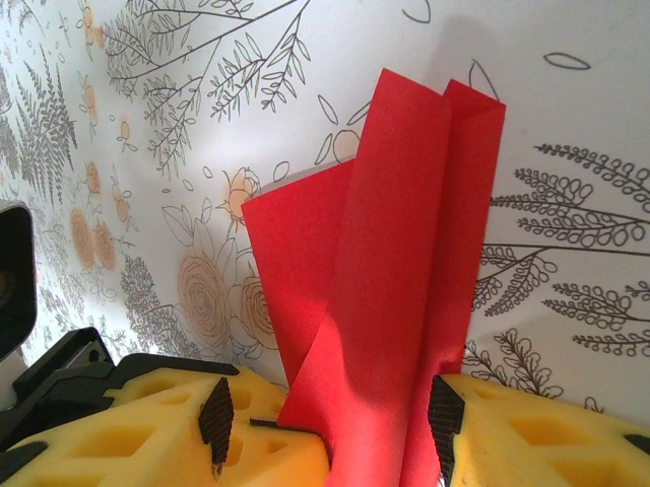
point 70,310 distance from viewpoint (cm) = 31
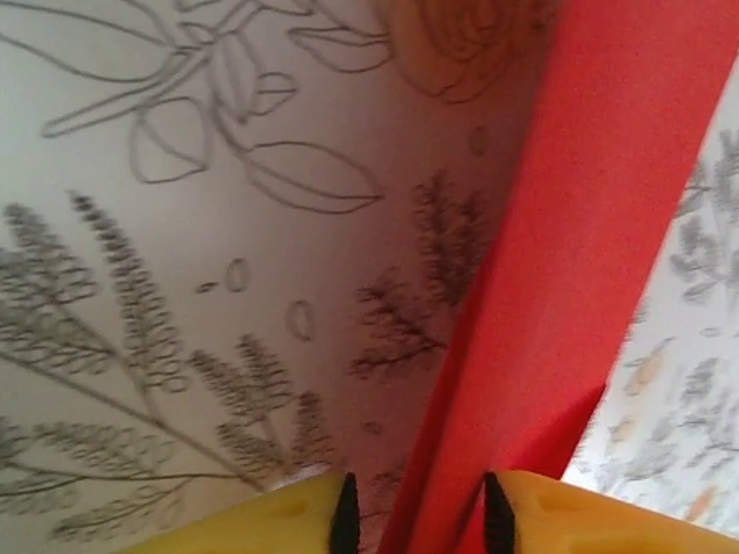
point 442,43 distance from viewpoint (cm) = 8
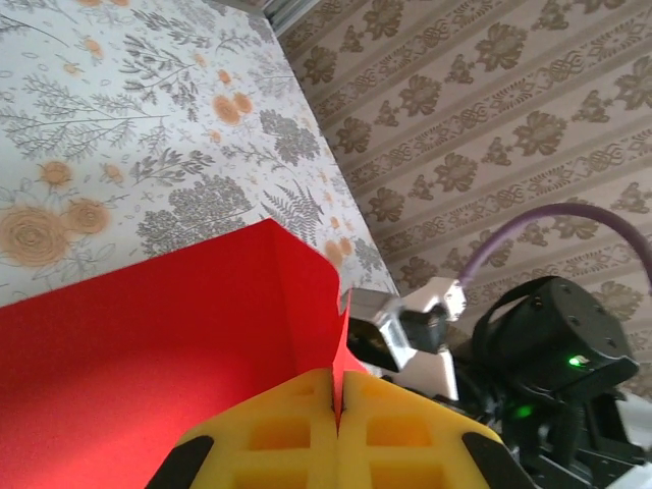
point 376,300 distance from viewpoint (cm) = 22
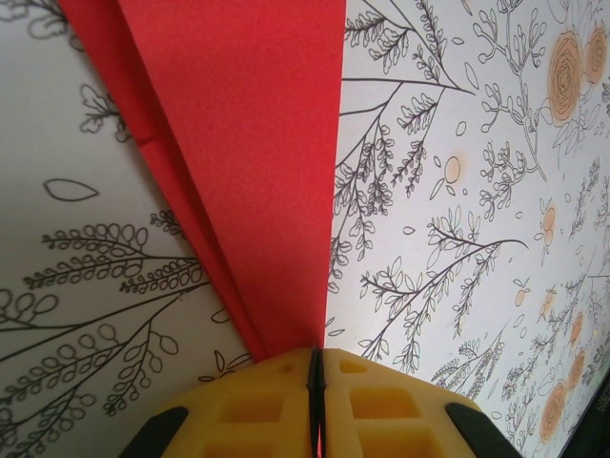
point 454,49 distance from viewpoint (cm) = 11
